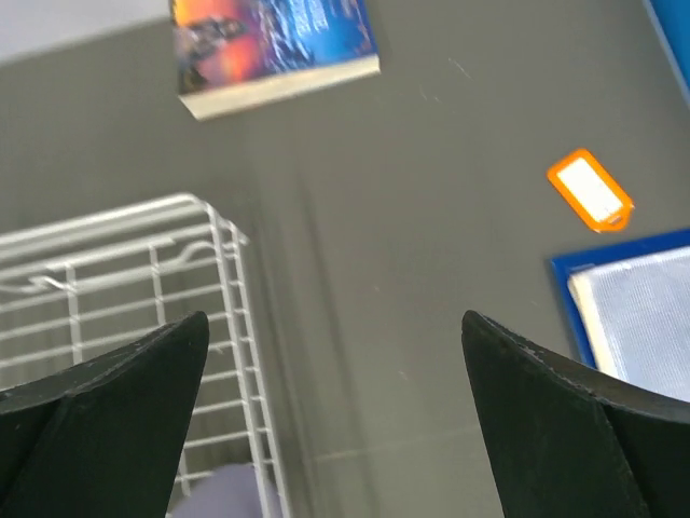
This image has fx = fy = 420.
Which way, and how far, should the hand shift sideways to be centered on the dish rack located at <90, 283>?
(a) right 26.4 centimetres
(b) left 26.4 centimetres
(b)
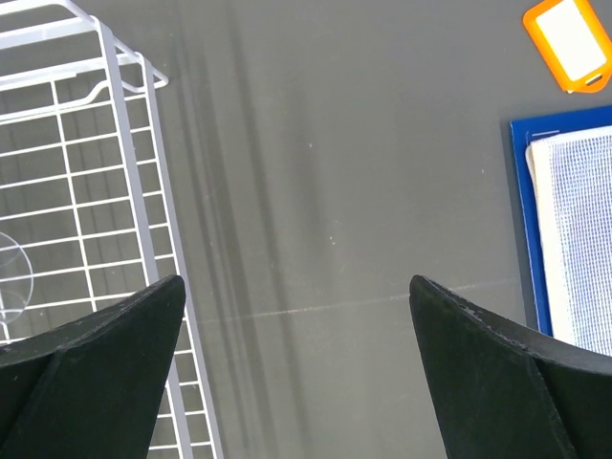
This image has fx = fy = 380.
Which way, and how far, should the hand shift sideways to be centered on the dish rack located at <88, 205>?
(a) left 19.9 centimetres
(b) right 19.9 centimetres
(a)
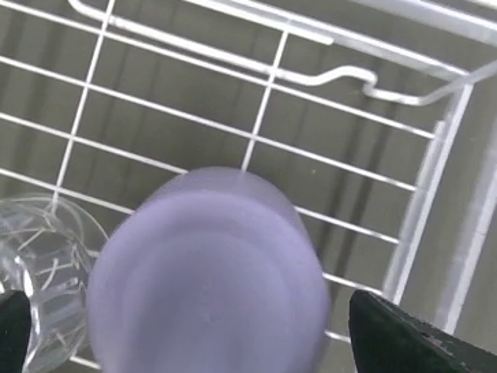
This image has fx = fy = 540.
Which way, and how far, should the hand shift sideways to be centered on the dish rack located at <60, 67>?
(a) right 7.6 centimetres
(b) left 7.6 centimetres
(b)
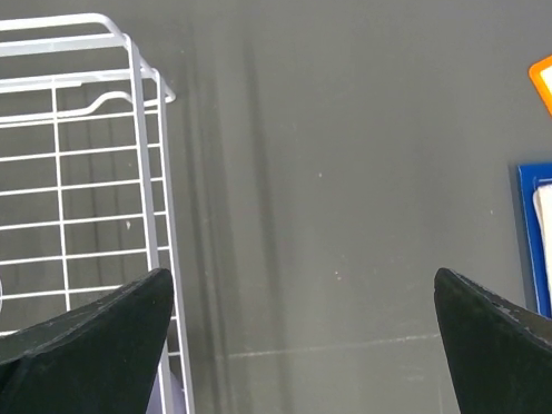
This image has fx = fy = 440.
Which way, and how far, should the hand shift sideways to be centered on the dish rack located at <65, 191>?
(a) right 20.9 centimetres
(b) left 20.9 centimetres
(b)
